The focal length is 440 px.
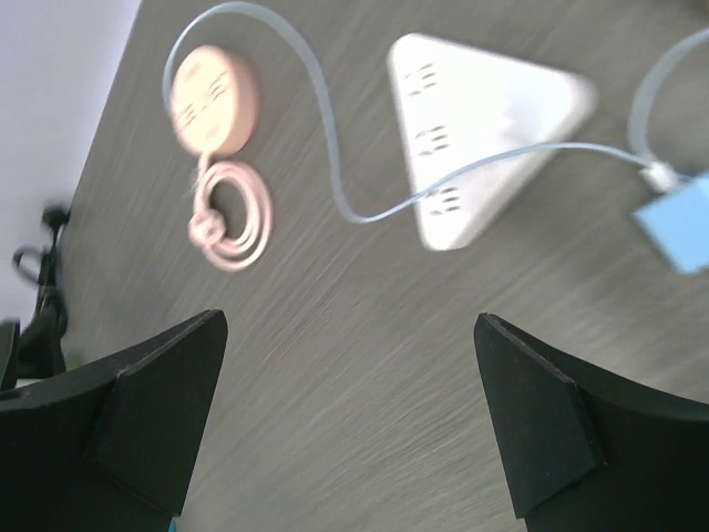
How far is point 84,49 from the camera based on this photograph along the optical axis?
0.53m

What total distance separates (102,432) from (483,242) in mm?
277

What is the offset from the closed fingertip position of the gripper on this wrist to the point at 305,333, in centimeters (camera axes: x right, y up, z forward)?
(-4.7, -4.9, 27.9)

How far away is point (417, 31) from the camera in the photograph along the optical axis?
0.32 metres

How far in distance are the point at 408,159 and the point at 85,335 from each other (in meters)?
0.65

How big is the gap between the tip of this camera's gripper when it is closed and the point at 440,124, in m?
0.18

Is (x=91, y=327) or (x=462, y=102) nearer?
(x=462, y=102)

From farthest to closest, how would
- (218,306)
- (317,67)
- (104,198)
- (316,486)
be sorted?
1. (104,198)
2. (218,306)
3. (316,486)
4. (317,67)

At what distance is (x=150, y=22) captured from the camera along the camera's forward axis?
48.9 cm

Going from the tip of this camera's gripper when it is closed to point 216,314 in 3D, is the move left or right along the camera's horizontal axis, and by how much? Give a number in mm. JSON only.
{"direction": "left", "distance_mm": 42}

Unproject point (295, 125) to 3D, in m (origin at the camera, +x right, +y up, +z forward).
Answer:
(-0.055, 0.127, 0.394)

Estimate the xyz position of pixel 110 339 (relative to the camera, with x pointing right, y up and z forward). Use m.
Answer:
(-0.382, -0.115, 0.669)

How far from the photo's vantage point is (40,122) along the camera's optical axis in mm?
573

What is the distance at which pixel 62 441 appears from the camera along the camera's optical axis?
0.220 ft

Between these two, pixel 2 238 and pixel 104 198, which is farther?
pixel 2 238

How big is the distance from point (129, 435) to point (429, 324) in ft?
0.93

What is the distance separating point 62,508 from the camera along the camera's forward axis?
0.234 feet

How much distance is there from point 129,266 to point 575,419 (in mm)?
631

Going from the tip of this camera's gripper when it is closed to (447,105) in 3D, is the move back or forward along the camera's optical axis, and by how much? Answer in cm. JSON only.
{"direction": "forward", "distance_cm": 12.7}

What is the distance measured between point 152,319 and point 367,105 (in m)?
0.42

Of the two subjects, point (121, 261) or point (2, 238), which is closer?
point (121, 261)

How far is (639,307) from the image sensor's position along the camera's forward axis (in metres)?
0.26

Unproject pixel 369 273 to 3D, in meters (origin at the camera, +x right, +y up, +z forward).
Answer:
(0.011, -0.007, 0.374)

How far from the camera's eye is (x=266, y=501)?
508 mm

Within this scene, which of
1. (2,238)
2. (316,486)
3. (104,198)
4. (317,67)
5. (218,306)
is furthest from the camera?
(2,238)

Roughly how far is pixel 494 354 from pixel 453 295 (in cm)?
21.1

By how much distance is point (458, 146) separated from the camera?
0.28 metres
